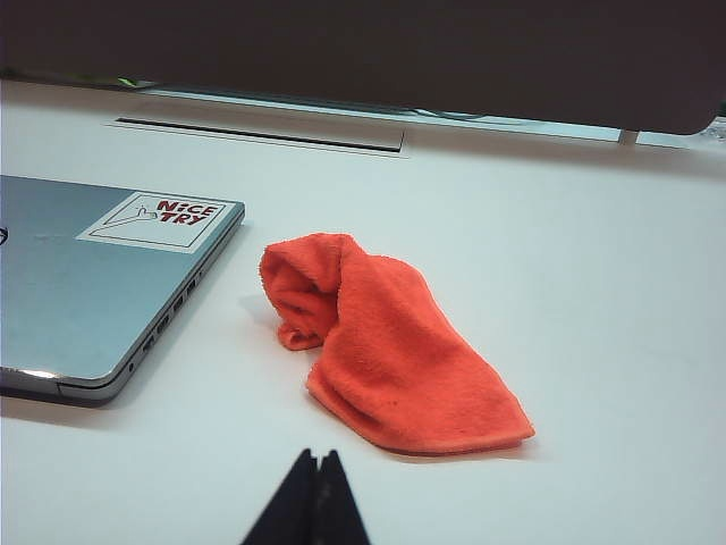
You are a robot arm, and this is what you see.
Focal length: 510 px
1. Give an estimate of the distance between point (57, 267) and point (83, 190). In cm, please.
Approx. 12.9 centimeters.
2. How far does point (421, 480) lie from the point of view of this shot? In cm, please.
Approx. 25.2 centimeters.
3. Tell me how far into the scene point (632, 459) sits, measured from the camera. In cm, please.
Approx. 27.2 centimeters.
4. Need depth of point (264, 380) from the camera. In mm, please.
Approx. 301 millimeters.
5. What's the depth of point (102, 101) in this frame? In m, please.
Approx. 0.739 meters.
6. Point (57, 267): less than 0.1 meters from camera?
Nope.
